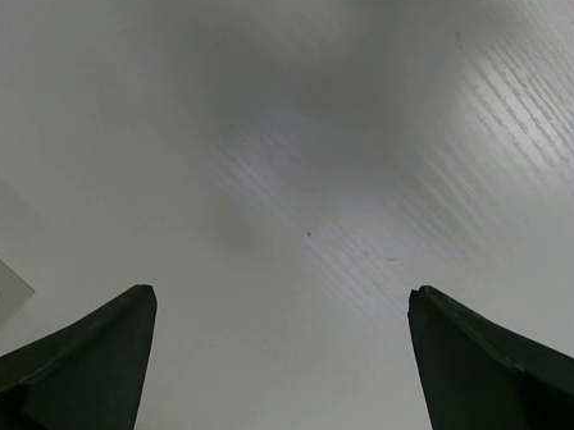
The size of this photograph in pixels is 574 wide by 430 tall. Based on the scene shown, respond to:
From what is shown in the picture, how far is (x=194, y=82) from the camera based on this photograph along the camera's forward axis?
0.22 meters

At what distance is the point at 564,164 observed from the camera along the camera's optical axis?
0.20m

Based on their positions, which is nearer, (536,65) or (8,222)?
(536,65)

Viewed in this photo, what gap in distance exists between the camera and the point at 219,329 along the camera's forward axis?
0.28m

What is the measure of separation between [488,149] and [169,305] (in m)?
0.18

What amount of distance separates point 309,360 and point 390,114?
143 mm

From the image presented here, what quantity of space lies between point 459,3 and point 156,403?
282 millimetres

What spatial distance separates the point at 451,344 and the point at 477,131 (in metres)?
0.12

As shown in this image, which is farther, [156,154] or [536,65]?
[156,154]

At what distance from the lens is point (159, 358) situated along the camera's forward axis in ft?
0.99

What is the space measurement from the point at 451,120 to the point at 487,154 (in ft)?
0.07

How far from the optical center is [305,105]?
21.7cm

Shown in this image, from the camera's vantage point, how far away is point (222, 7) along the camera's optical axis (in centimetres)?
20.7

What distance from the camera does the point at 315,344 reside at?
0.27 metres

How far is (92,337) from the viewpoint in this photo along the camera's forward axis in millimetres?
101

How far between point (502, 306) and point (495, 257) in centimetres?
2.7

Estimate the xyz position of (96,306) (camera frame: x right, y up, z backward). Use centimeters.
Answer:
(-11.1, -5.4, -29.5)

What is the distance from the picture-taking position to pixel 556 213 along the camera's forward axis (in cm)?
21.3

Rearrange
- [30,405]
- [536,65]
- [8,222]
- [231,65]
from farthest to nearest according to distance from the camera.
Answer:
[8,222]
[231,65]
[536,65]
[30,405]

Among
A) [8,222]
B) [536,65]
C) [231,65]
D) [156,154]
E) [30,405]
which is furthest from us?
[8,222]

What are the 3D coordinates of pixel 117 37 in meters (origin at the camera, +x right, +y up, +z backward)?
(-0.075, 0.078, -0.222)

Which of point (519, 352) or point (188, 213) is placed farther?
point (188, 213)

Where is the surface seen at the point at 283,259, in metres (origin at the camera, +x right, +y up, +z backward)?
(-0.002, -0.022, -0.253)
